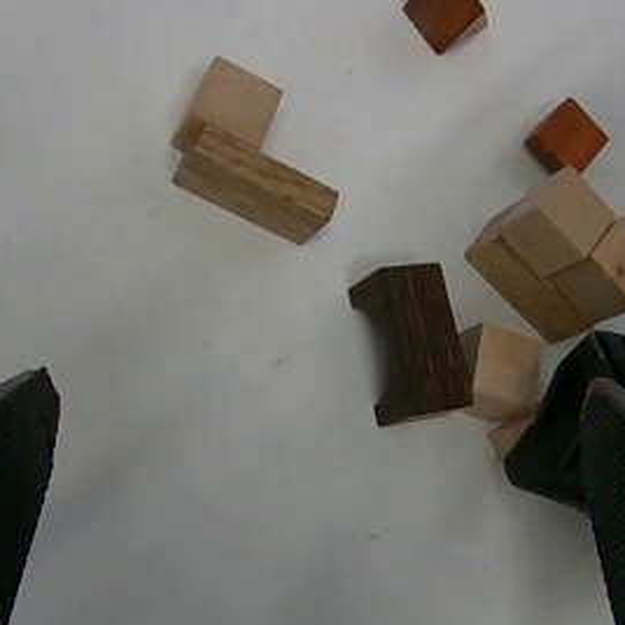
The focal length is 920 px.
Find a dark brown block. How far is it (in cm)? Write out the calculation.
Position in the image: (406, 302)
Opposite edges: (392, 266), (426, 414)
Span in the image = sqrt((426 - 392)^2 + (414 - 266)^2) = 152 px
Real span ≈ 5.9 cm
Distance from the camera = focal length * real span / span in the image = 920 * 5.9 / 152 = 35.7 cm
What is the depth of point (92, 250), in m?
0.342
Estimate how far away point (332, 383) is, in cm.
36.9
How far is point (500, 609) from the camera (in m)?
0.371
